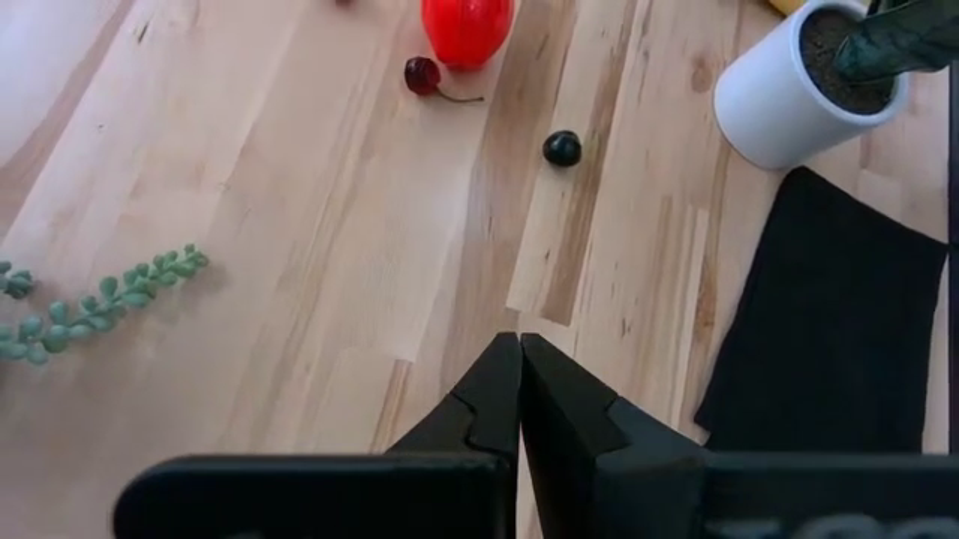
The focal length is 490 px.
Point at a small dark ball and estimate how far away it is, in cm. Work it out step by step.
Pixel: (561, 147)
Opposite edges: (543, 148), (580, 148)
Size in pixels = 580 - 543 = 37 px
Actual size: about 2.4 cm
Distance = focal length * actual size / size in pixels = 490 * 2.4 / 37 = 31.8 cm
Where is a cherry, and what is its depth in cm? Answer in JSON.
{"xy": [421, 72], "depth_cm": 30.3}
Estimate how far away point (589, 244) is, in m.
0.33
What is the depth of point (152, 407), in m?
0.25
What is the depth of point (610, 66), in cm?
36.0
